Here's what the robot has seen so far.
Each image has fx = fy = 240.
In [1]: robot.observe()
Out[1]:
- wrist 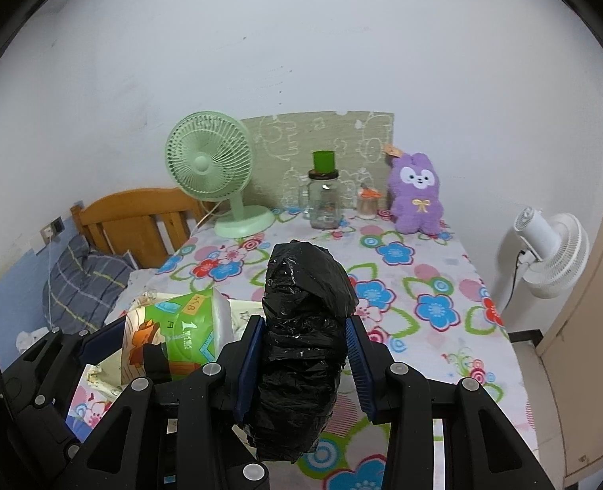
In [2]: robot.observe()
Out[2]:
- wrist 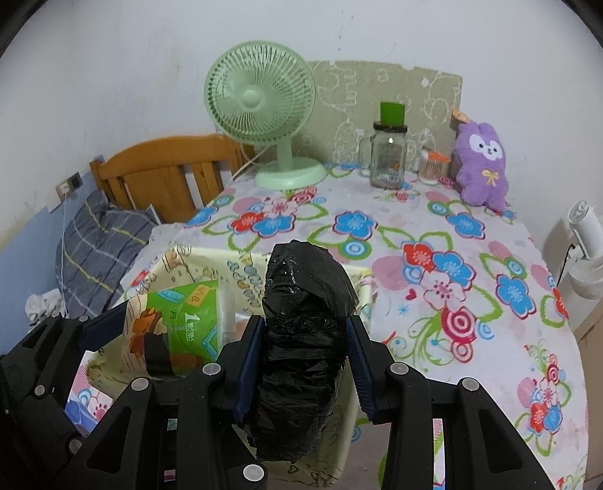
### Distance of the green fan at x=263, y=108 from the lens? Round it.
The green fan at x=263, y=108 has a depth from the camera of 38 cm.

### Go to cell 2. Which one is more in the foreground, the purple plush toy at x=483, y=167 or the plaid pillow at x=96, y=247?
Comparing how far the purple plush toy at x=483, y=167 and the plaid pillow at x=96, y=247 are from the camera, the nearer is the purple plush toy.

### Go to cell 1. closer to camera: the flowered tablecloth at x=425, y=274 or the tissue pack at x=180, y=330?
When the flowered tablecloth at x=425, y=274 and the tissue pack at x=180, y=330 are compared by distance to the camera, the closer is the tissue pack.

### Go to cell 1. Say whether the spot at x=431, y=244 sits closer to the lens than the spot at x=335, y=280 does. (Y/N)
N

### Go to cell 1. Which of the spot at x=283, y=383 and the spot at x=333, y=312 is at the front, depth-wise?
Between the spot at x=283, y=383 and the spot at x=333, y=312, the lens is nearest to the spot at x=283, y=383.

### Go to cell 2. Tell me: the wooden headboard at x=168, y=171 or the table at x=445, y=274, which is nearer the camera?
Between the table at x=445, y=274 and the wooden headboard at x=168, y=171, the nearer to the camera turns out to be the table.

